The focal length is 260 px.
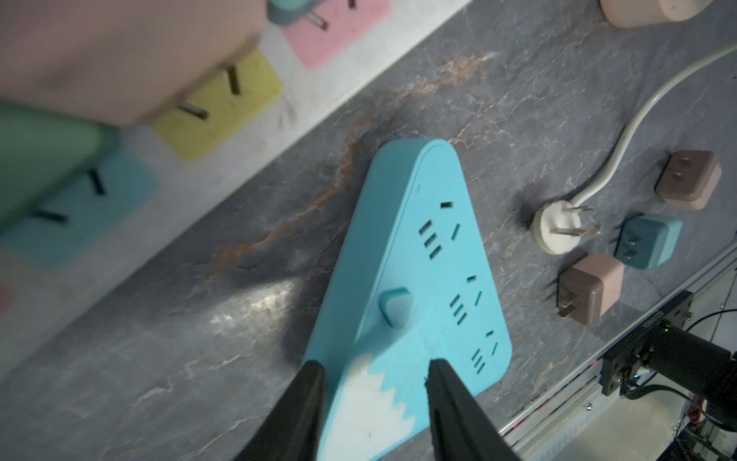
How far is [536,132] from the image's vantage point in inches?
6.34

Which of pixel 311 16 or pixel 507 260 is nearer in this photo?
pixel 311 16

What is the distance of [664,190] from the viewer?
0.240 meters

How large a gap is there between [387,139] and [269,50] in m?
0.063

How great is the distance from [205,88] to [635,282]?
0.415 m

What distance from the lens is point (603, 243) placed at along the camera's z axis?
0.234m

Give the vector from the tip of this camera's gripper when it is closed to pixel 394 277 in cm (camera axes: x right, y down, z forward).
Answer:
(0.9, -3.2, 0.4)

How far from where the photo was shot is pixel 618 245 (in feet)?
0.805

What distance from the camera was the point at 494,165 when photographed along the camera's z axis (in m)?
0.155

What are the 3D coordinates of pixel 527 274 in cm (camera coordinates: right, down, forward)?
(12.0, 3.4, 19.9)

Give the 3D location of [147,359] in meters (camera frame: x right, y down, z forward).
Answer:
(-0.093, 0.051, 0.107)

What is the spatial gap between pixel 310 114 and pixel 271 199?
43 millimetres

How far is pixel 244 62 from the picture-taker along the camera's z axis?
7.0cm

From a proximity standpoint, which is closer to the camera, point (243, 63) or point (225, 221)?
point (243, 63)

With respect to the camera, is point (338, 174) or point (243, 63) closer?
point (243, 63)

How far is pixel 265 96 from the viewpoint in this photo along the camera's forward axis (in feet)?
0.243

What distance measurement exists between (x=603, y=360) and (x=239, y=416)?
15.77 inches

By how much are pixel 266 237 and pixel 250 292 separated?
0.025 meters

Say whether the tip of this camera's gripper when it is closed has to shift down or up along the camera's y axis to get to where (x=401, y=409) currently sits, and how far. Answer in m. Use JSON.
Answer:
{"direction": "down", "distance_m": 0.025}

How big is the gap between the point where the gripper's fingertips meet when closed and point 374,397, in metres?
0.015

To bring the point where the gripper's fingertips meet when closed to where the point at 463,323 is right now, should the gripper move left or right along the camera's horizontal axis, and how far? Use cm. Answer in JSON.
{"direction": "right", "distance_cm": 4.6}

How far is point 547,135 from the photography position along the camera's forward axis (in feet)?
0.544

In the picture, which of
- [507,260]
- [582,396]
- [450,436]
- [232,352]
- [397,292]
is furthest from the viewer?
[582,396]

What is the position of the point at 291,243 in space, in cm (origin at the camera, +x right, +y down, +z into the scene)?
(-3.7, 0.7, 11.8)

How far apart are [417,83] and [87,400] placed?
18.6 centimetres

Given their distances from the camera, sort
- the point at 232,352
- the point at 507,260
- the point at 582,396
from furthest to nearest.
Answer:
the point at 582,396 > the point at 507,260 > the point at 232,352

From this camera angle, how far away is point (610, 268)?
0.678 feet
